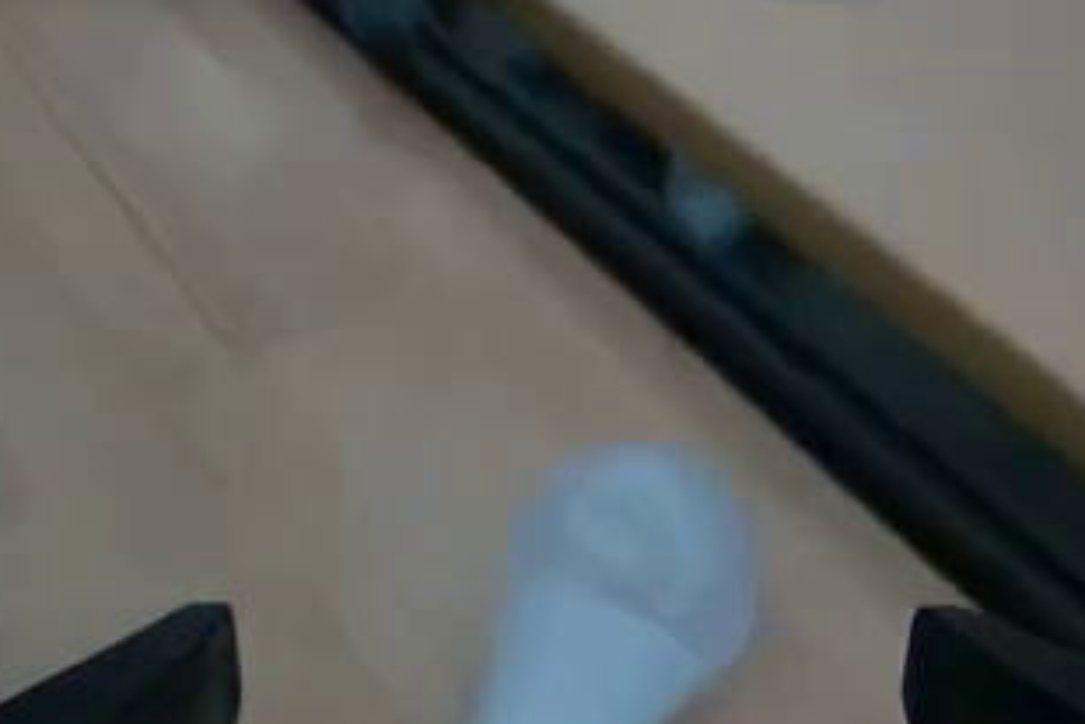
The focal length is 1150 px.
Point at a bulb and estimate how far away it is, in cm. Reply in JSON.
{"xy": [600, 648], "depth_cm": 24.8}
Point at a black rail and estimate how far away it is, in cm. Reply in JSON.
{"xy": [869, 400], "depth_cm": 29.8}
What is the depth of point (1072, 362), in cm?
32.0
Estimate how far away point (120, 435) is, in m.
0.320
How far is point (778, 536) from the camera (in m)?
0.295
